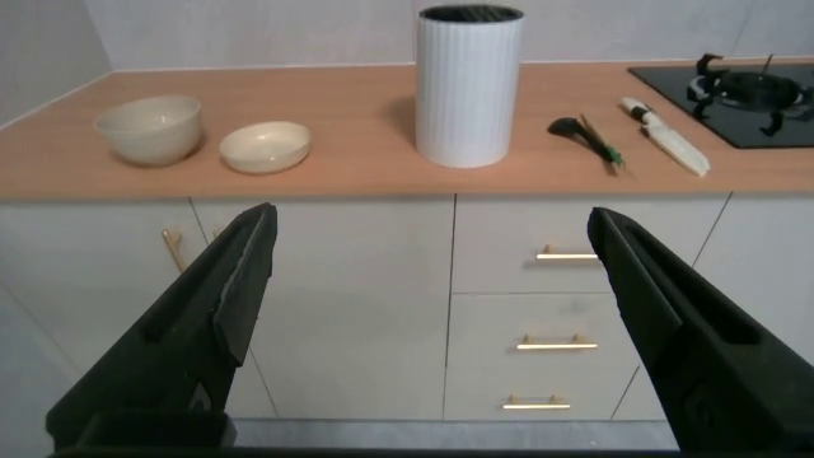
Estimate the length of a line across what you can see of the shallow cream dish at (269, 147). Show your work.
True span ≈ 13.7 cm
Edge pixels: (219, 147), (309, 147)
Span in pixels = 309 - 219 = 90 px
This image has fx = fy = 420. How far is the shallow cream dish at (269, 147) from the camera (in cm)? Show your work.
Distance = focal length * true span / span in pixels = 420 * 13.7 / 90 = 63.9 cm
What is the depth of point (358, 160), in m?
0.604
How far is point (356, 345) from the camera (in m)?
0.797
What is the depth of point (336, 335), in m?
0.780
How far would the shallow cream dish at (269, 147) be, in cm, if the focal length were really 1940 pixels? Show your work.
Distance = focal length * true span / span in pixels = 1940 * 13.7 / 90 = 295.3 cm
